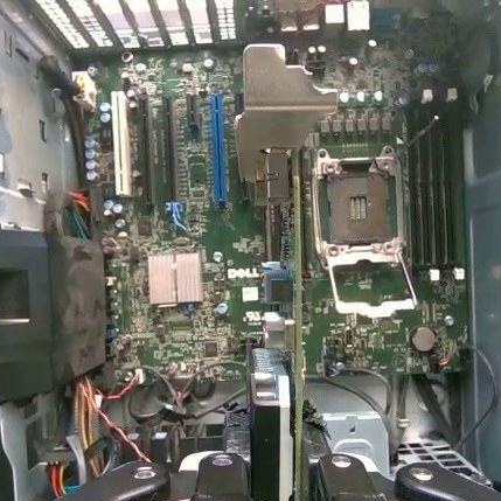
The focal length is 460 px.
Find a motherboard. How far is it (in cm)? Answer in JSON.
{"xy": [201, 254], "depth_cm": 39.4}
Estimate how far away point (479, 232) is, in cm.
37.1
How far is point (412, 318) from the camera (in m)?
0.393
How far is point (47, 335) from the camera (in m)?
0.280
